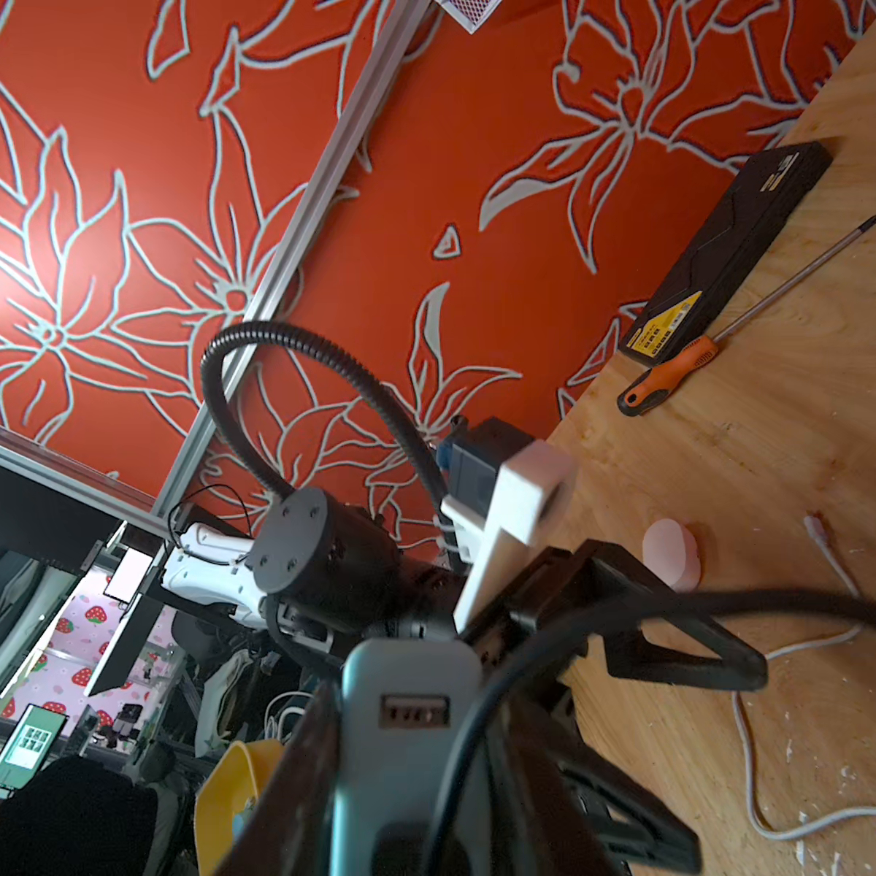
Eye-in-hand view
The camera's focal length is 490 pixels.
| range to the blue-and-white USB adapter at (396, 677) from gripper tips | 1.1 centimeters. |
